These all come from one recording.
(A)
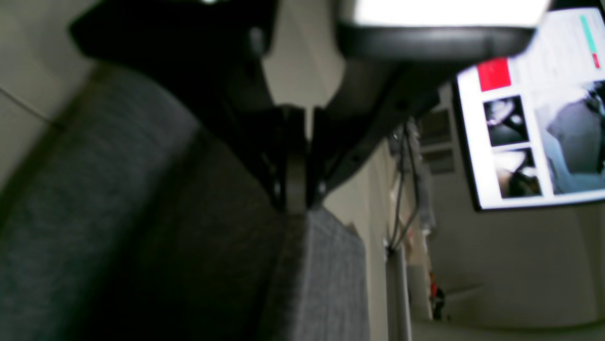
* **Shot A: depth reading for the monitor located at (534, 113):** 52.6 cm
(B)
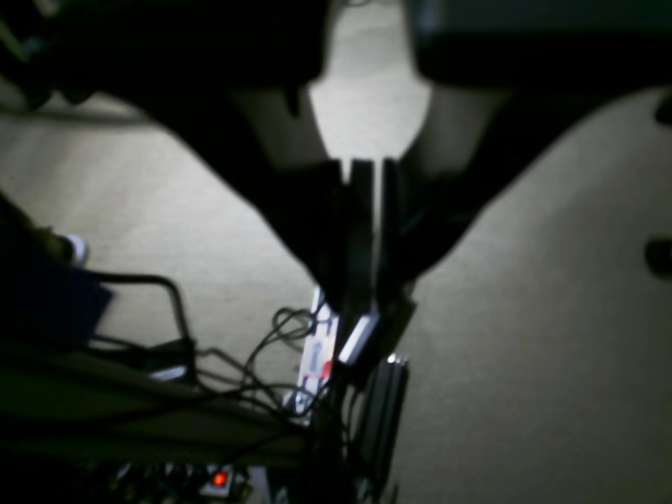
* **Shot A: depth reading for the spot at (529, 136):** 53.1 cm
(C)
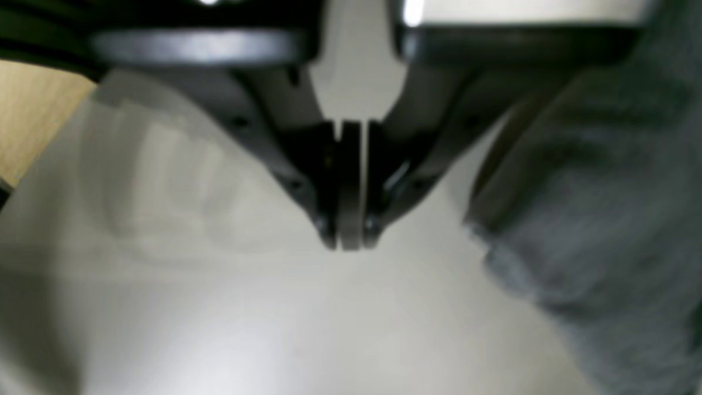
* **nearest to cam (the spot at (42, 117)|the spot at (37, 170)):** The spot at (37, 170)
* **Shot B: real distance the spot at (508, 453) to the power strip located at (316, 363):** 36.7 cm
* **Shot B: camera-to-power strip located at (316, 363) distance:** 71.8 cm
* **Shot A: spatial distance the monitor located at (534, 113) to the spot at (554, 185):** 15.4 cm
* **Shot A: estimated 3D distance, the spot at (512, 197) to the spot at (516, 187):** 2.2 cm
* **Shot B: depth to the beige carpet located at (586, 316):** 67.6 cm
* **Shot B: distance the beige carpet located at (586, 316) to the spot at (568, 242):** 16.7 cm
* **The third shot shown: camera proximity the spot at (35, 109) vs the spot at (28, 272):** The spot at (28, 272)
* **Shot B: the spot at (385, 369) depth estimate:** 70.9 cm
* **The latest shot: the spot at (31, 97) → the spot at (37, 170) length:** 102.3 cm
